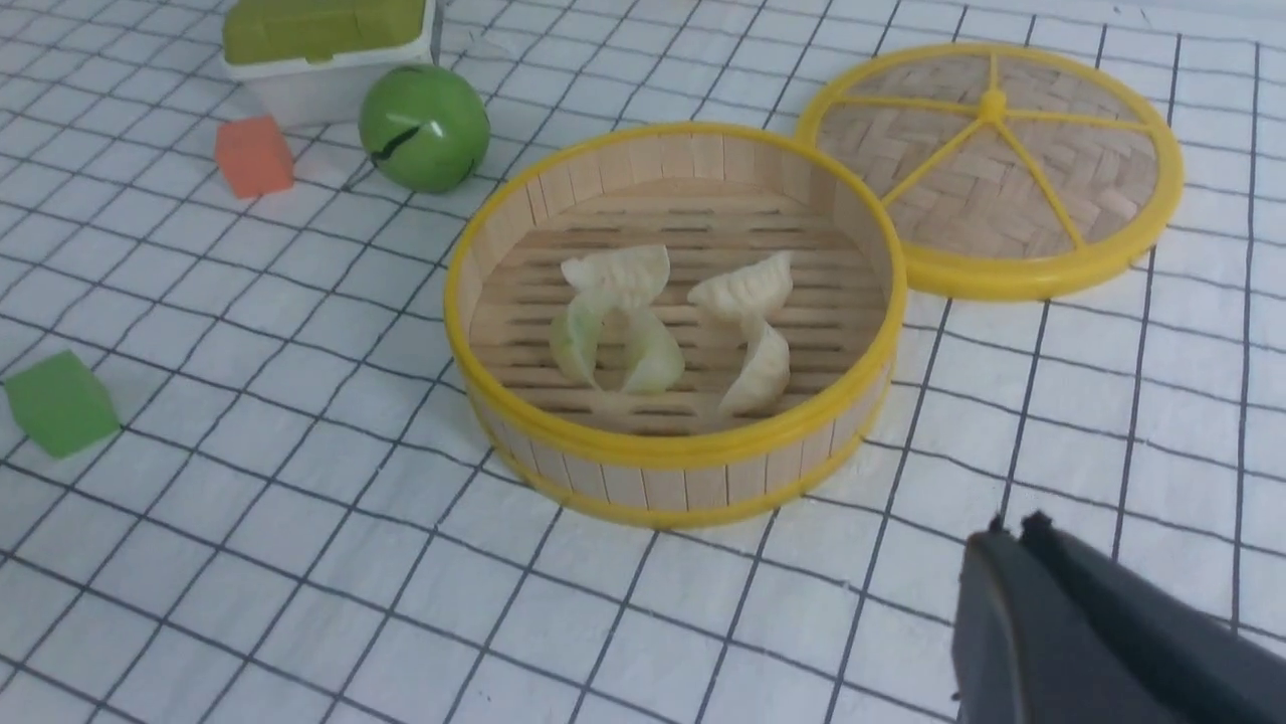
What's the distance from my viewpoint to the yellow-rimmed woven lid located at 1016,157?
51 centimeters

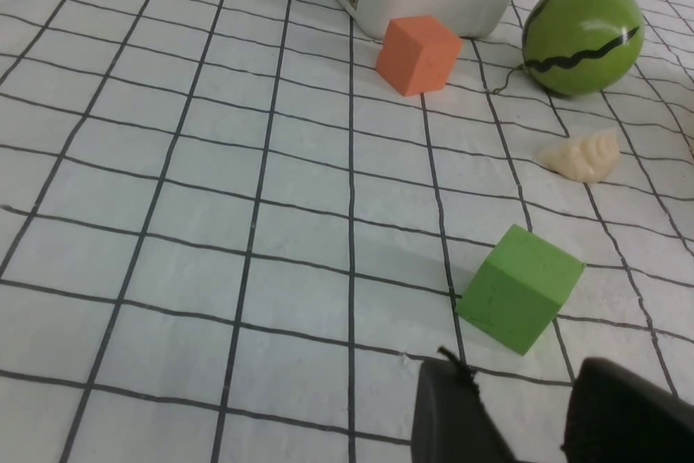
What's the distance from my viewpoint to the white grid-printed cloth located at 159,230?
29 centimeters

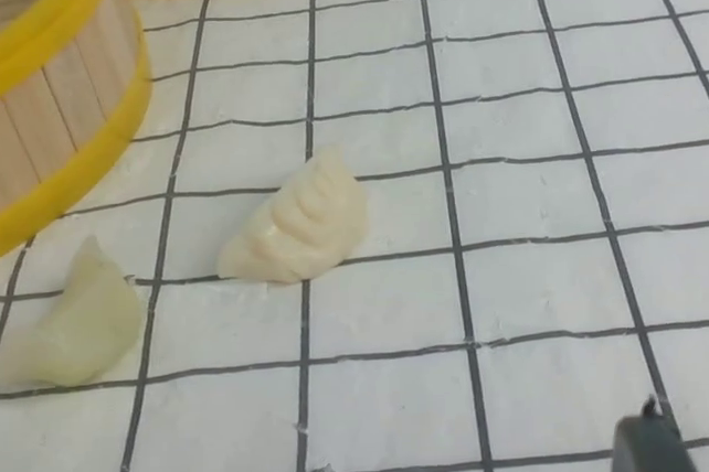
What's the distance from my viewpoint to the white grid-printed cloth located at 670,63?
36 centimeters

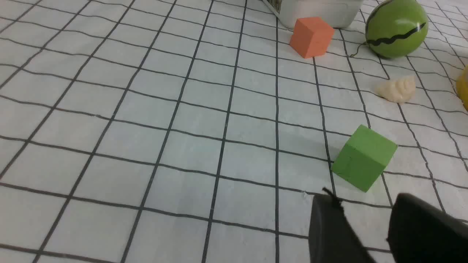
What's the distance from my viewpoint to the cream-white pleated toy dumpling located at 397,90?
38 centimeters

